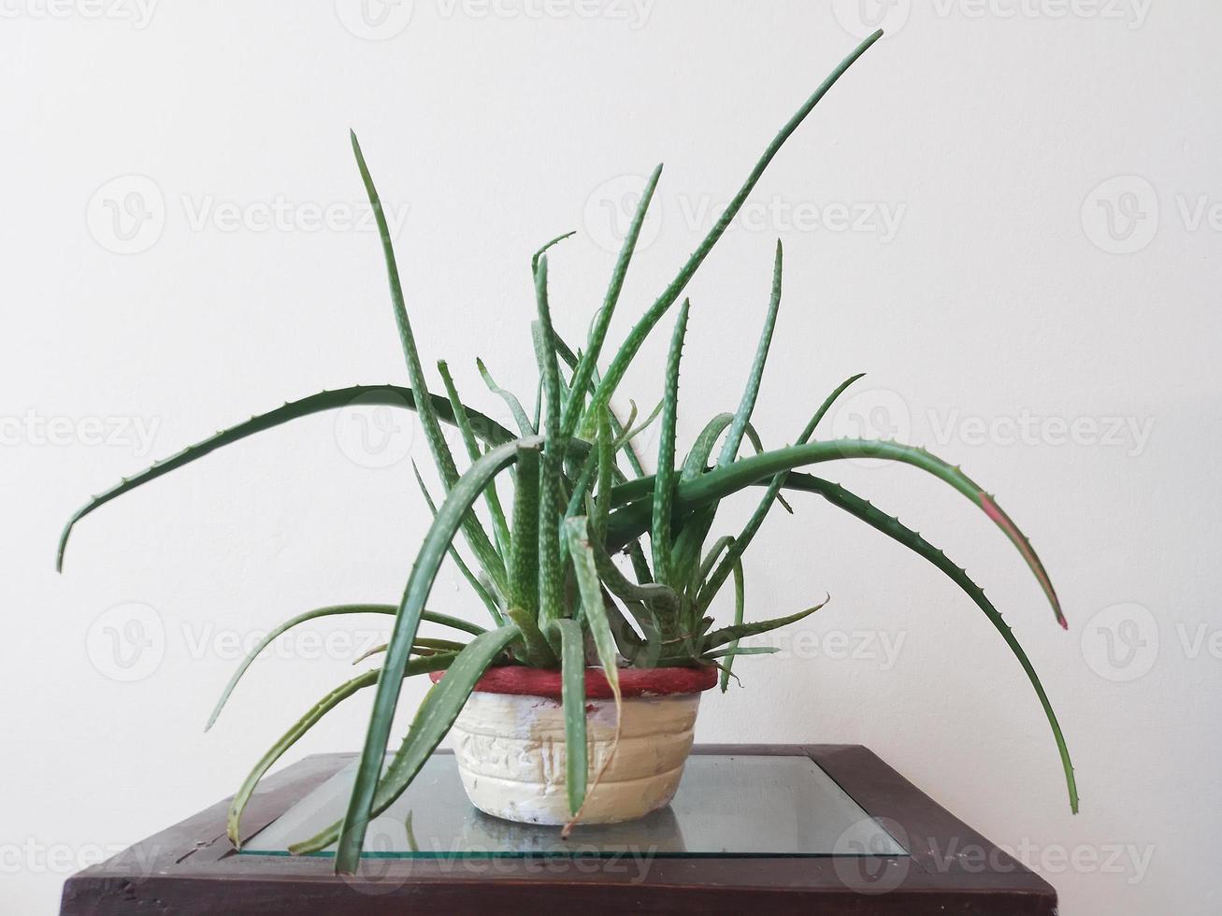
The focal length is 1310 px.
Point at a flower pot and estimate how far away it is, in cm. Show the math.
Location: (536, 741)
Edges: (454, 756), (695, 724)
Span in the image = sqrt((695 - 454)^2 + (756 - 724)^2) = 243 px
Physical span ≈ 18.0 cm
Distance = focal length * physical span / span in the image = 1310 * 18.0 / 243 = 97.0 cm
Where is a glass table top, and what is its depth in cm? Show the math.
Location: (672, 832)
Edges: (247, 841), (878, 822)
Span in the image = sqrt((878 - 247)^2 + (841 - 822)^2) = 631 px
Physical span ≈ 49.0 cm
Distance = focal length * physical span / span in the image = 1310 * 49.0 / 631 = 101.7 cm
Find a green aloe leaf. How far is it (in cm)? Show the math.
Location: (418, 382)
Edges: (352, 134), (502, 592)
Span in the image = sqrt((502 - 352)^2 + (592 - 134)^2) = 482 px
Physical span ≈ 37.0 cm
Distance = focal length * physical span / span in the image = 1310 * 37.0 / 482 = 100.6 cm
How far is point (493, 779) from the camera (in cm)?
98.9
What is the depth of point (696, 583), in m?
1.043
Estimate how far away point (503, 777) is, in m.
0.983
